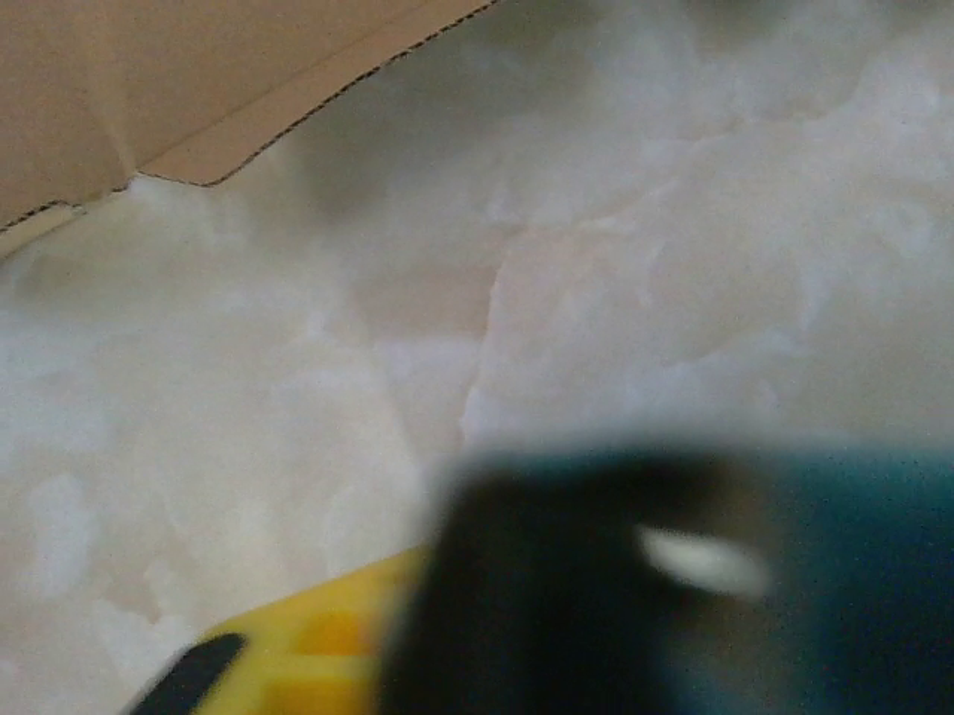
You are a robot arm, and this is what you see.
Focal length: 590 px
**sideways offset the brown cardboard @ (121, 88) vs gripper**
I'd say 93 millimetres left.

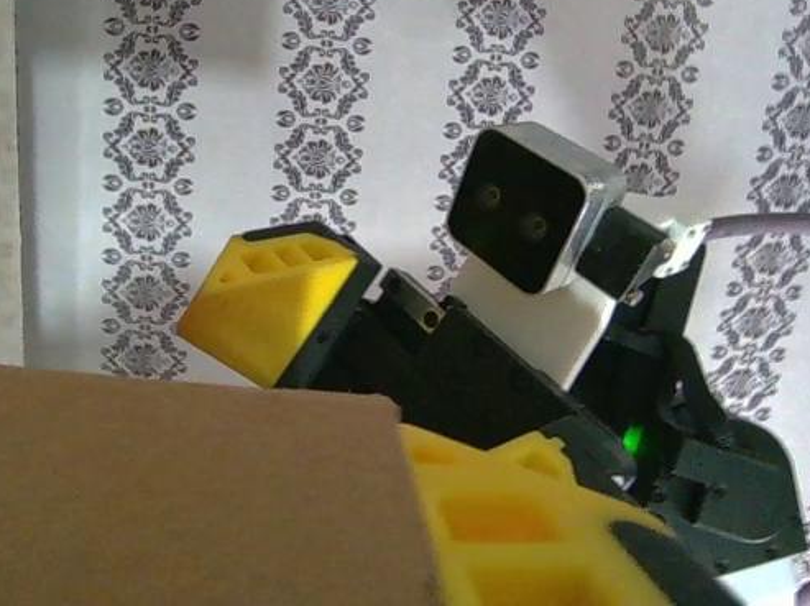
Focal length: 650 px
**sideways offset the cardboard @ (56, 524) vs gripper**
I'd say 22 millimetres left.

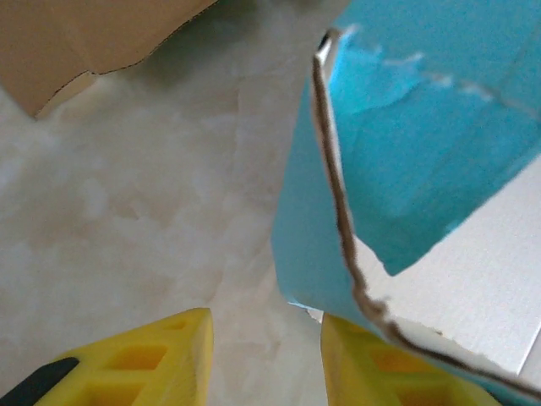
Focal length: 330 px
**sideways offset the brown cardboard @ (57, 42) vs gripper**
I'd say 147 millimetres left.

